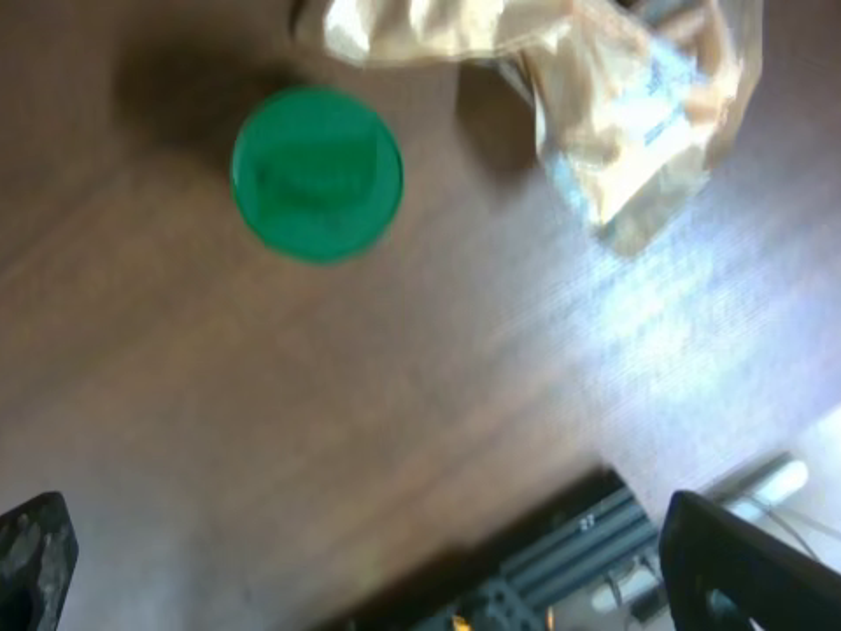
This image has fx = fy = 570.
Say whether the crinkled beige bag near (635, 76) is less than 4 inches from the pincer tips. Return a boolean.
false
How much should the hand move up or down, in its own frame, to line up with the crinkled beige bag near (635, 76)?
2.5 inches up
